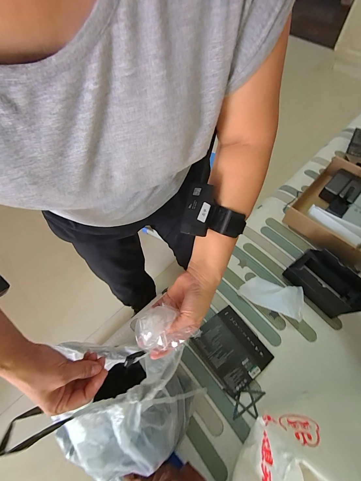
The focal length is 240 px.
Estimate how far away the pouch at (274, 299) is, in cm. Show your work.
Endpoints: (237, 290), (302, 315)
Actual size ≈ 20.7 cm
Size in the image = √((302 − 237)² + (315 − 290)²) = 70 px
Distance from the camera = focal length × actual size / size in the image = 240 × 20.7 / 70 = 71.0 cm
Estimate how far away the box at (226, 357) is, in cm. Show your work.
Endpoints: (206, 321), (254, 379)
Actual size ≈ 20.6 cm
Size in the image = √((254 − 206)² + (379 − 321)²) = 75 px
Distance from the camera = focal length × actual size / size in the image = 240 × 20.6 / 75 = 65.9 cm
